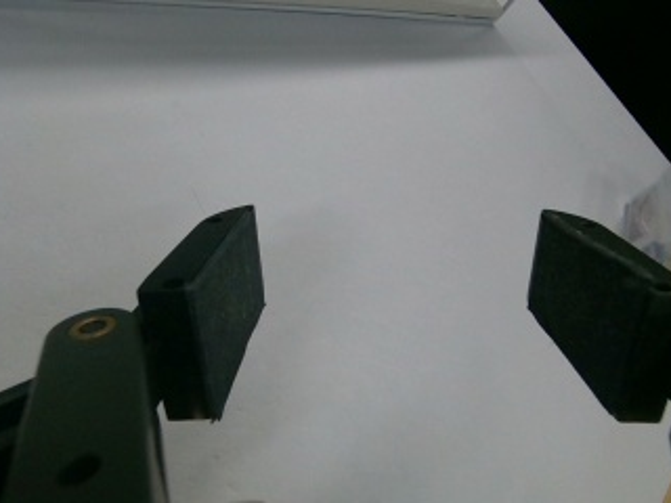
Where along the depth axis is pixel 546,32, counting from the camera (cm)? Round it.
45 centimeters
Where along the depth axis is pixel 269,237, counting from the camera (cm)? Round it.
18 centimeters
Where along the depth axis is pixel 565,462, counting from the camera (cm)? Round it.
19 centimeters
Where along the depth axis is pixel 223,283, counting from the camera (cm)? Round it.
9 centimeters
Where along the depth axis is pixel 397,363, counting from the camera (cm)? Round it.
18 centimeters
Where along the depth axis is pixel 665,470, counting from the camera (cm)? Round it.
22 centimeters
